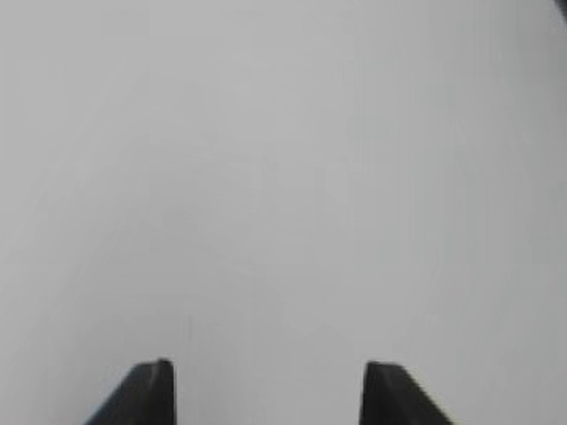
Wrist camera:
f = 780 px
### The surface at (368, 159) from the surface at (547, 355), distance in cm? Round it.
12 cm.

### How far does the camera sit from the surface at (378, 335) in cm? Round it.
35 cm.

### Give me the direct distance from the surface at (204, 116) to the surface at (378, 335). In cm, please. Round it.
14 cm.

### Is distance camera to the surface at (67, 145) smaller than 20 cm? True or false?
False.

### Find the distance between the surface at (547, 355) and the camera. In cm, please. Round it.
35 cm.

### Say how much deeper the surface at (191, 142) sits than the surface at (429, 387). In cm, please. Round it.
5 cm.

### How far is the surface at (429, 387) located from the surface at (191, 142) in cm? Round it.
17 cm.

